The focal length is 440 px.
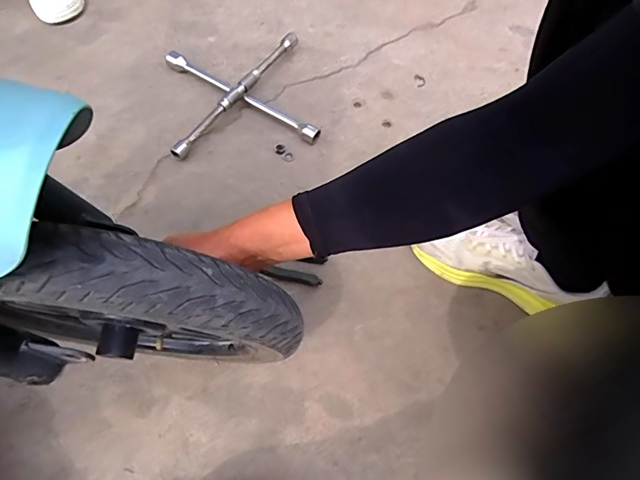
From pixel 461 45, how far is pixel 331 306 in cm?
62.9

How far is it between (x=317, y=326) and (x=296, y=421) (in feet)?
0.424

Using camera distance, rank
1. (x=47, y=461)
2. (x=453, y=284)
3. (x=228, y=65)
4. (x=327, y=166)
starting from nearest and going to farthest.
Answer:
(x=47, y=461)
(x=453, y=284)
(x=327, y=166)
(x=228, y=65)

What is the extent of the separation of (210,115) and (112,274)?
548 millimetres

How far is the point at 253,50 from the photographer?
0.891 m

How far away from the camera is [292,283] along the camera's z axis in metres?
0.650

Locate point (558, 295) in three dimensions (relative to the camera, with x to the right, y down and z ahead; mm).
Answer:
(297, 70, 573)

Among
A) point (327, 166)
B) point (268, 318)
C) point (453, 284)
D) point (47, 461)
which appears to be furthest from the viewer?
point (327, 166)

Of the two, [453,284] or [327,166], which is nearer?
[453,284]

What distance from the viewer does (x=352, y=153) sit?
0.776m

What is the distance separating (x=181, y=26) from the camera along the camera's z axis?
3.021 feet

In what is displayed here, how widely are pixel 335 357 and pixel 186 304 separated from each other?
0.347m

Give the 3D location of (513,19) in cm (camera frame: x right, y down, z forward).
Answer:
(41.0, -47.0, 96.4)

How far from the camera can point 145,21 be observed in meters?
0.913

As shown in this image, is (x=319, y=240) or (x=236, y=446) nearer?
(x=319, y=240)

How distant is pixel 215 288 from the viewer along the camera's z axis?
30.4 cm

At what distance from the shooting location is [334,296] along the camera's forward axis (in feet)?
2.089

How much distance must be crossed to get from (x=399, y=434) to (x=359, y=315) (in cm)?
16.0

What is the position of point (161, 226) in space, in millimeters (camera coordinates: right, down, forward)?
(-252, -21, 675)

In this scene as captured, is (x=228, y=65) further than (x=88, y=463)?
Yes

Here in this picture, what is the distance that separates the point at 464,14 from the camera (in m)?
0.976

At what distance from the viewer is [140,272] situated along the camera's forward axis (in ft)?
0.913

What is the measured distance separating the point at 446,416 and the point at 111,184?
1.999 ft
